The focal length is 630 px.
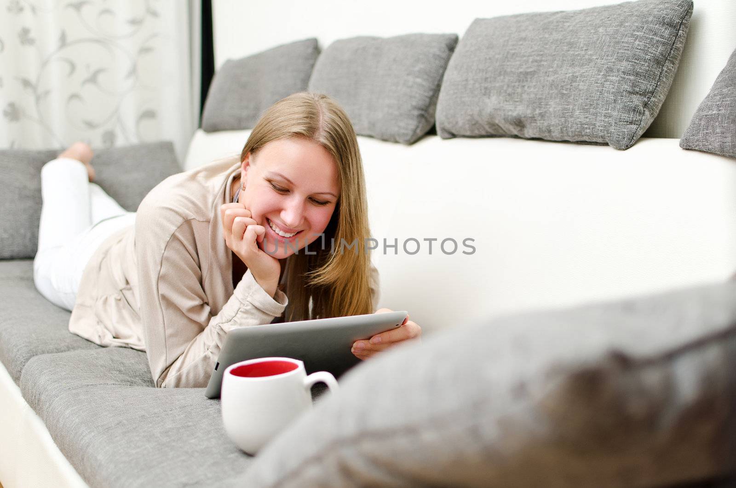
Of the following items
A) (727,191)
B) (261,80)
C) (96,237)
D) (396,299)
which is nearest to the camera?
(727,191)

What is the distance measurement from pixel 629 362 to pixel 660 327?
42mm

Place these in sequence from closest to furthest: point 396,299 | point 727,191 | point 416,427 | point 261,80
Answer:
1. point 416,427
2. point 727,191
3. point 396,299
4. point 261,80

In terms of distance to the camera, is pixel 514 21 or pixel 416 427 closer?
pixel 416 427

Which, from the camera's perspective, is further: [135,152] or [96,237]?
[135,152]

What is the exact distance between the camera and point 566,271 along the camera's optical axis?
1178 mm

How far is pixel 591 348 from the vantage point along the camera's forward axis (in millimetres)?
317

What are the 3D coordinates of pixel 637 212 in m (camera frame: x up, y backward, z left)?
(0.06, -1.12, -0.48)

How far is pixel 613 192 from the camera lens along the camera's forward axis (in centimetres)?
117

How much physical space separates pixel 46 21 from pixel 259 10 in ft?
3.08

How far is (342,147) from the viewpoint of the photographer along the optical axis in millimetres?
1223

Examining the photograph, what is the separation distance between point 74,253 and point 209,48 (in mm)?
1808

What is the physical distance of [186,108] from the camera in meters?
3.24

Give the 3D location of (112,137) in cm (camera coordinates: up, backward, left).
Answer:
(51, -303, 123)

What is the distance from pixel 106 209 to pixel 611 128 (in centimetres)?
166

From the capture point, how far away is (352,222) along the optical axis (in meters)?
1.31

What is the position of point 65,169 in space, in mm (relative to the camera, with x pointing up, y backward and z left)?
(252, -2131, 1021)

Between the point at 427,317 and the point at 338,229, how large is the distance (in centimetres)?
29

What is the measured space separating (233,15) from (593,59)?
7.32 feet

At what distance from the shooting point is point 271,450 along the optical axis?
0.43 metres

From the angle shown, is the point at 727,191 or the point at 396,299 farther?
the point at 396,299

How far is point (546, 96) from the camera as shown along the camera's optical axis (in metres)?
1.31

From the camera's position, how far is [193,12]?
129 inches
